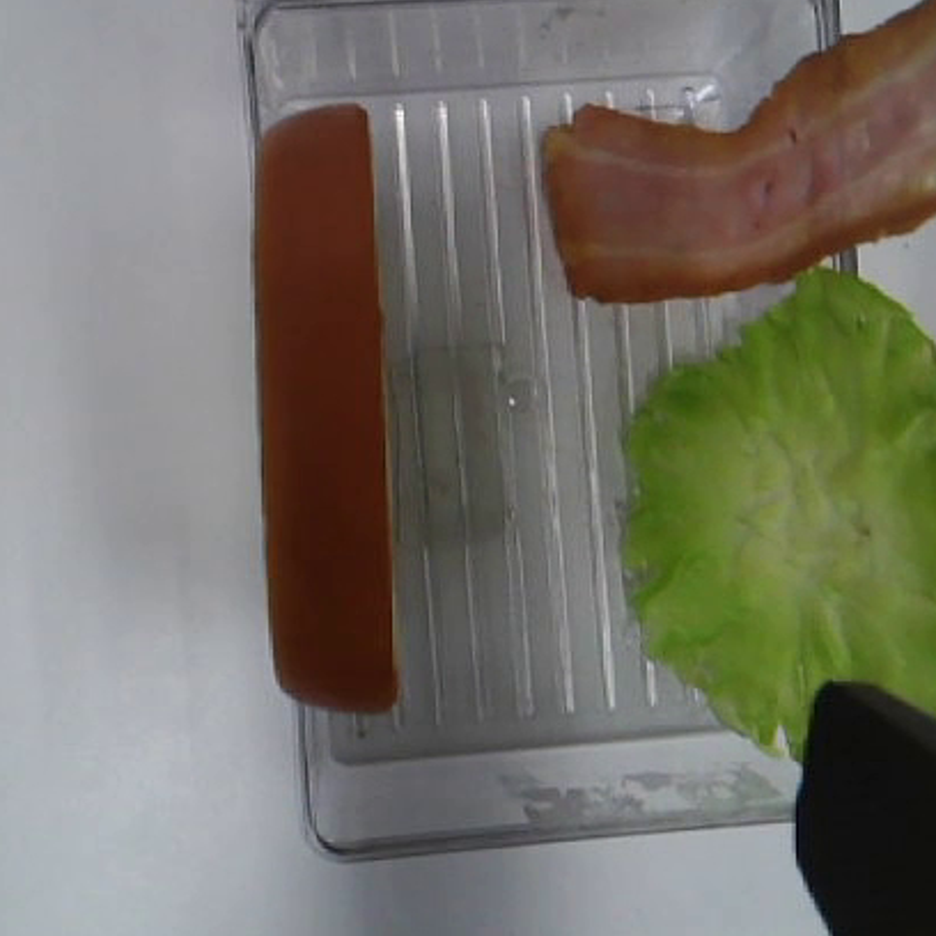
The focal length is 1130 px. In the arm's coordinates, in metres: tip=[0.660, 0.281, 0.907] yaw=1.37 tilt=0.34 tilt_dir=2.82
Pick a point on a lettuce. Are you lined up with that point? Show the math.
Lettuce: pixel (817, 540)
Going straight down, the gripper lands at: (328, 666)
Offset right in the image ≈ 0.121 m
Offset up in the image ≈ 0.013 m
Image right, in the arm's axes = (cos(yaw), sin(yaw)) = (cos(1.37), sin(1.37)) = (0.199, 0.980)
Image up, in the arm's axes = (-sin(yaw), cos(yaw)) = (-0.980, 0.199)
Move = offset right * image right + offset up * image up = 0.121 * (0.199, 0.980) + 0.013 * (-0.980, 0.199) = (0.011, 0.121) m
Goal = tip + move = (0.660, 0.281) + (0.011, 0.121) = (0.671, 0.402) m
Distance to move = sqrt(0.011^2 + 0.121^2) = 0.121 m
Lined up (within 0.02 m)? 0.121 >= 0.02, so no
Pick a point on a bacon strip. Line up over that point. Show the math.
Bacon strip: pixel (872, 138)
Going straight down, the gripper lands at: (328, 666)
Offset right in the image ≈ 0.115 m
Offset up in the image ≈ 0.101 m
Image right, in the arm's axes = (cos(yaw), sin(yaw)) = (cos(1.37), sin(1.37)) = (0.199, 0.980)
Image up, in the arm's axes = (-sin(yaw), cos(yaw)) = (-0.980, 0.199)
Move = offset right * image right + offset up * image up = 0.115 * (0.199, 0.980) + 0.101 * (-0.980, 0.199) = (-0.076, 0.133) m
Goal = tip + move = (0.660, 0.281) + (-0.076, 0.133) = (0.584, 0.414) m
Distance to move = sqrt((-0.076)^2 + 0.133^2) = 0.153 m
Lined up already (within 0.02 m)? 0.153 >= 0.02, so no
